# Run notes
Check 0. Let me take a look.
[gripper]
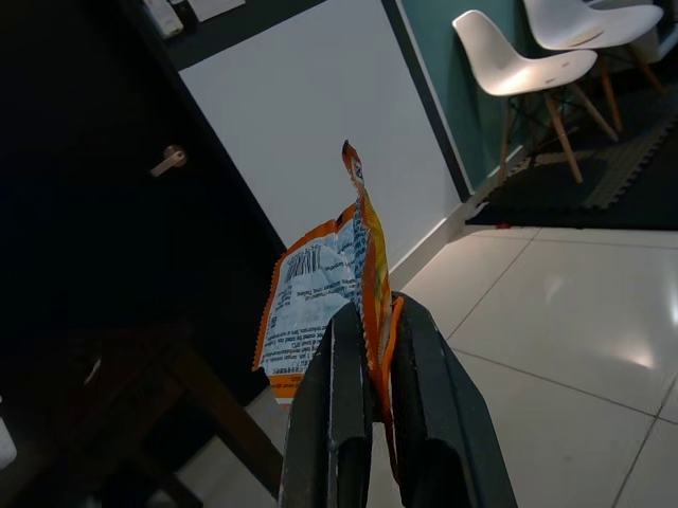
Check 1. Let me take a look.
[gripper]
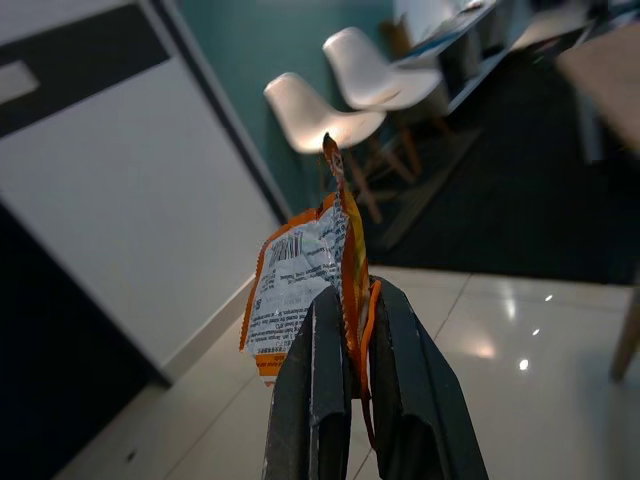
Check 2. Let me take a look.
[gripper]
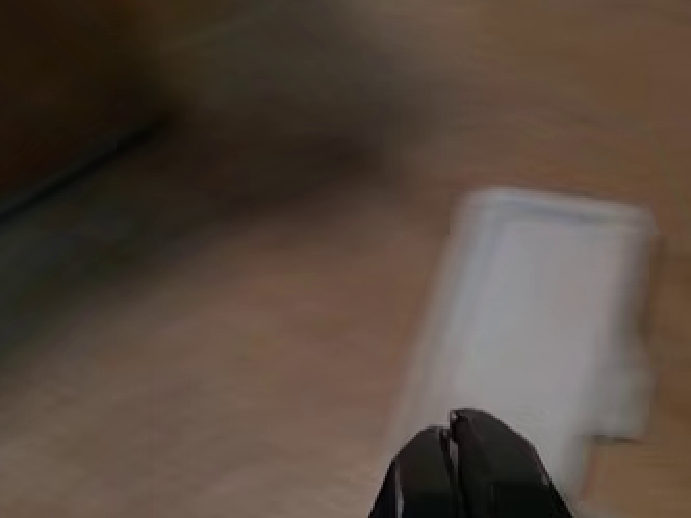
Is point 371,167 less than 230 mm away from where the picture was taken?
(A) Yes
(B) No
(A) Yes
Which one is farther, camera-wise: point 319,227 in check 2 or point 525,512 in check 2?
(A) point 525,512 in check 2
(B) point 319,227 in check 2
(B) point 319,227 in check 2
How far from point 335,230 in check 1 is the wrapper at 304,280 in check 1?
20 mm
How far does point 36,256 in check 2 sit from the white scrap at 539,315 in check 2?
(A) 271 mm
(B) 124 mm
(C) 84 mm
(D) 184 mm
(C) 84 mm
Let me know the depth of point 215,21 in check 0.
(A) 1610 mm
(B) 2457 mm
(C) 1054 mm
(C) 1054 mm
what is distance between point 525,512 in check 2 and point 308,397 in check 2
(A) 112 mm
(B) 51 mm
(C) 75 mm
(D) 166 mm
(B) 51 mm
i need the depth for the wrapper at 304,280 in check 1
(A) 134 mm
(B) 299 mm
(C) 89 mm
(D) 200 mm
(A) 134 mm
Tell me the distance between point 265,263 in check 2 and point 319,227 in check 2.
10 mm
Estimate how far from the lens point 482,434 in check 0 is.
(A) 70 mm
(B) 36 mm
(A) 70 mm
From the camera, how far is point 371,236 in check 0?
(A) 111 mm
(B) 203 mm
(A) 111 mm
